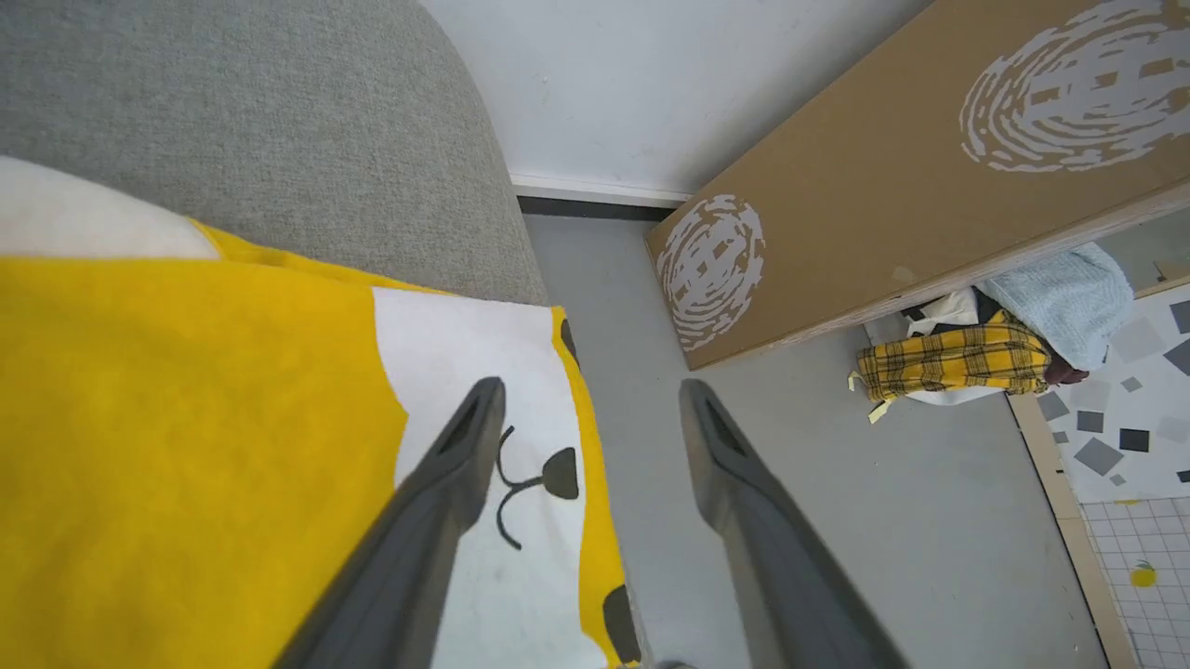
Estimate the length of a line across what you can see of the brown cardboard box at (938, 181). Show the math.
Physical size ≈ 25.7 cm
Edge pixels: (887, 41), (974, 280)
Size in pixels = sqrt((974 - 887)^2 + (280 - 41)^2) = 254 px
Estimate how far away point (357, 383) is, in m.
0.128
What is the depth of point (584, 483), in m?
0.173
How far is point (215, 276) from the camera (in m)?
0.115
